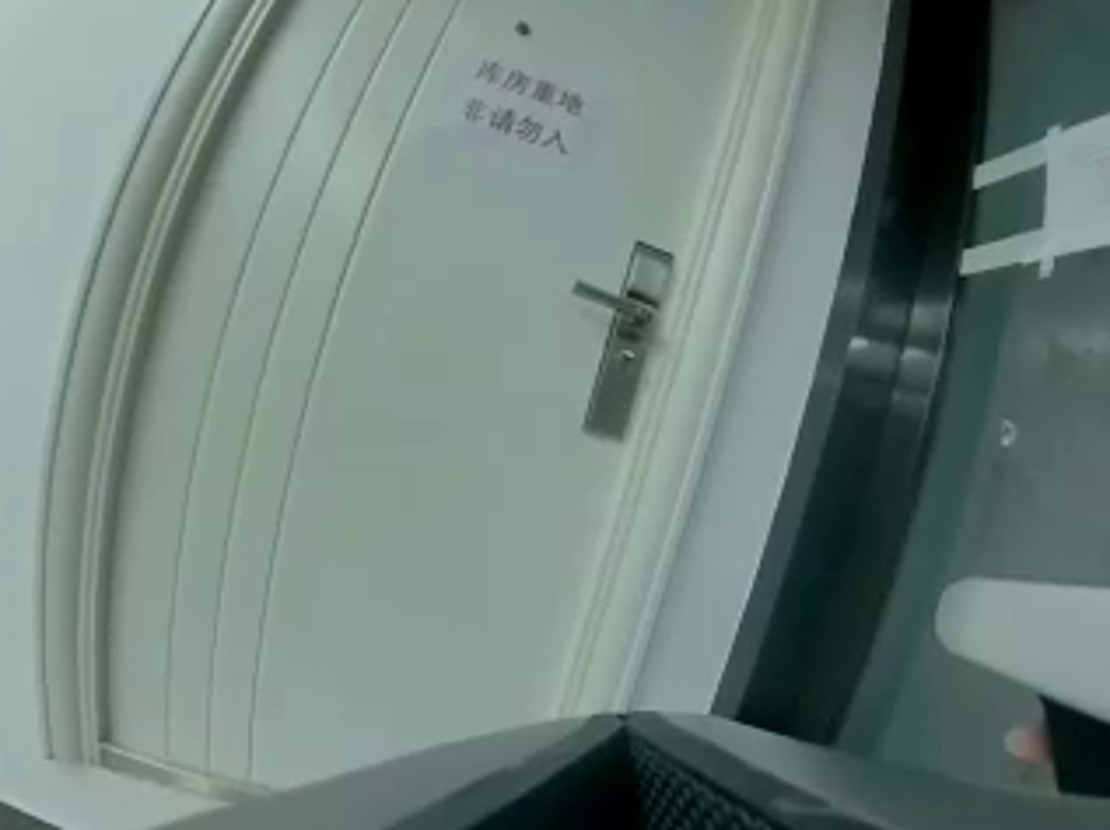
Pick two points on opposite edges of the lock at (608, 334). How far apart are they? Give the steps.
Actual size ≈ 31.1 cm
Endpoints: (585, 414), (636, 243)
Size in the image = √((636 − 585)² + (414 − 243)²) = 178 px
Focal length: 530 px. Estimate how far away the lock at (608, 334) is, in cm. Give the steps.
Distance = focal length × actual size ÷ size in the image = 530 × 31.1 ÷ 178 = 92.6 cm
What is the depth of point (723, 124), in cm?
89.1
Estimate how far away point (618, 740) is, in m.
0.098
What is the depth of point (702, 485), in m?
0.921
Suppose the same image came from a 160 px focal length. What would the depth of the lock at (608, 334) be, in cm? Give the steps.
Distance = focal length × actual size ÷ size in the image = 160 × 31.1 ÷ 178 = 28.0 cm
